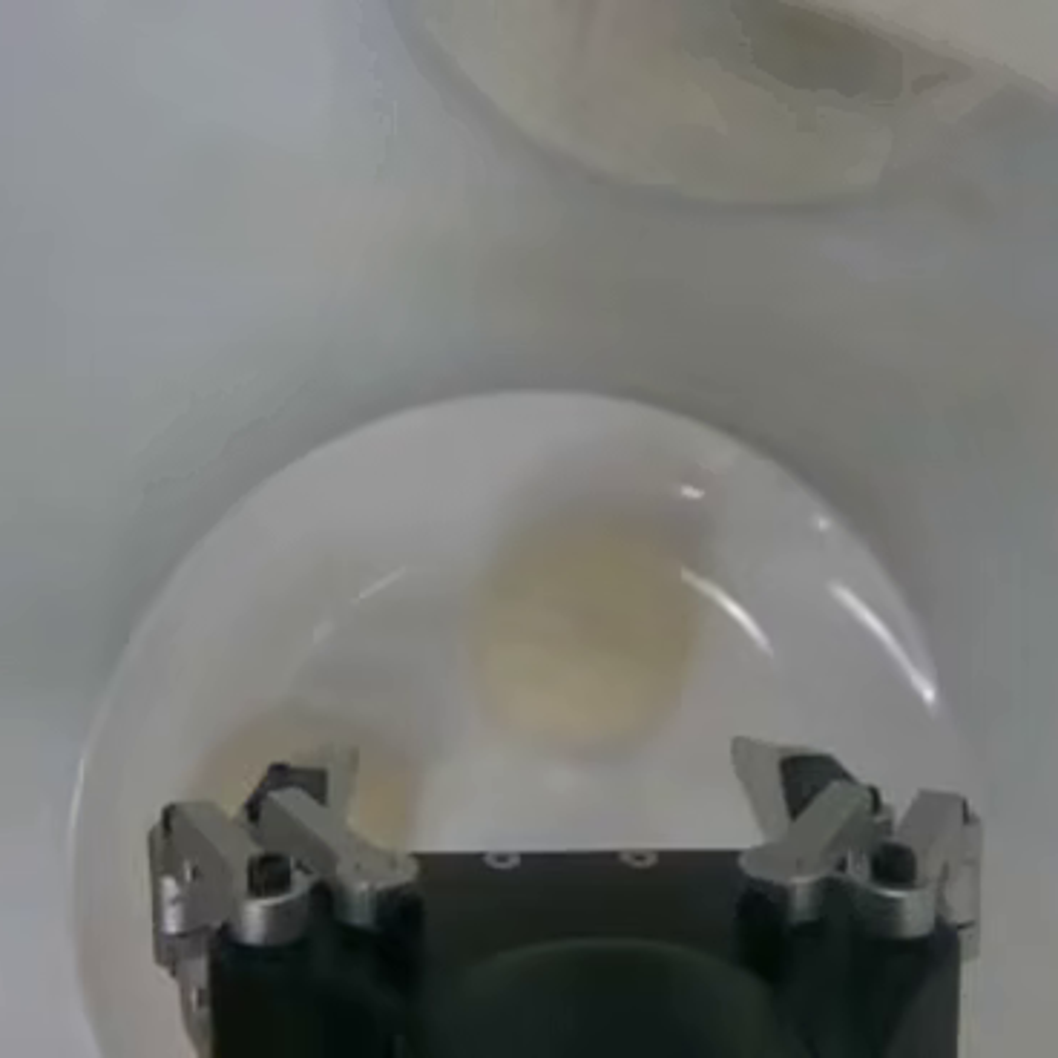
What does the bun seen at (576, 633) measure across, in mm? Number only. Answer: 81
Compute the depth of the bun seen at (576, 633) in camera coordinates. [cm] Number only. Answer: 34.9
